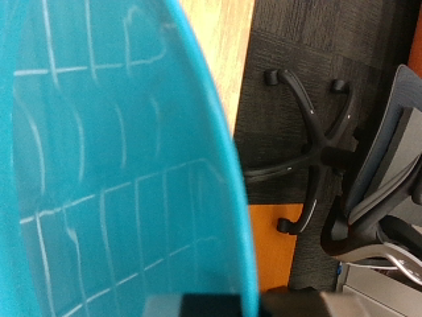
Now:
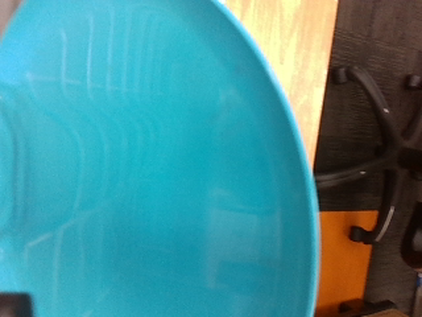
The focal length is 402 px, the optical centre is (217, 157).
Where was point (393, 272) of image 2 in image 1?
[316, 261]
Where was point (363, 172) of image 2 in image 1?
[289, 168]
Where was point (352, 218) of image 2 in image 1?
[280, 211]
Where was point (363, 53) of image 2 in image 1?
[293, 57]
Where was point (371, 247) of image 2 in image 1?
[296, 238]
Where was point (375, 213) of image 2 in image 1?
[300, 206]
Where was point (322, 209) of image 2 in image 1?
[253, 202]
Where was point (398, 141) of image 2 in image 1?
[322, 140]
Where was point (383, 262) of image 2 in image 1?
[307, 251]
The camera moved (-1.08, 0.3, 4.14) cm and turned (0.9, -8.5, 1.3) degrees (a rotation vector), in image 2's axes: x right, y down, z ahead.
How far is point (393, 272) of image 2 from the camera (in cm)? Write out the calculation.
In image 1: (316, 261)
Lens distortion: small
Corrected for the turn = (316, 261) rotated by (-0.9, 8.5, -1.3) degrees = (385, 270)
Parallax in x = 385 − 393 = -8 px, too small to triangulate
Estimated depth ≈ 163.5 cm
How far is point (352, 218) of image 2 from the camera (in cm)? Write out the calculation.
In image 1: (280, 211)
Lens distortion: small
Corrected for the turn = (280, 211) rotated by (-0.9, 8.5, -1.3) degrees = (345, 217)
Parallax in x = 345 − 352 = -7 px, too small to triangulate
Estimated depth ≈ 146.3 cm
